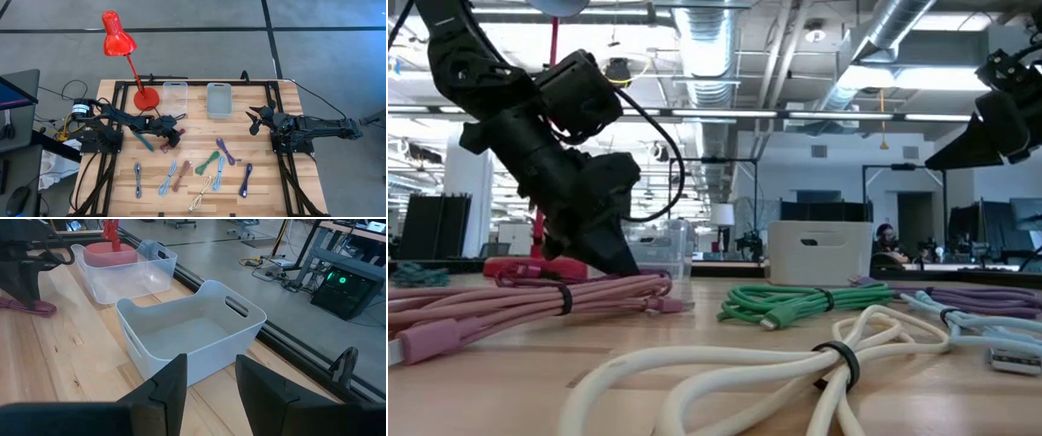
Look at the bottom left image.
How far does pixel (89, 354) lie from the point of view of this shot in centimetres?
29.4 centimetres.
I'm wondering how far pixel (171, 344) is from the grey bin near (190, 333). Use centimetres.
4.6 centimetres.
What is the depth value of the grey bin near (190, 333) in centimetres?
36.3 centimetres.
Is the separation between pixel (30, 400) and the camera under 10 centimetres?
Nope.
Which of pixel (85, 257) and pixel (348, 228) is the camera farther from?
Pixel (348, 228).
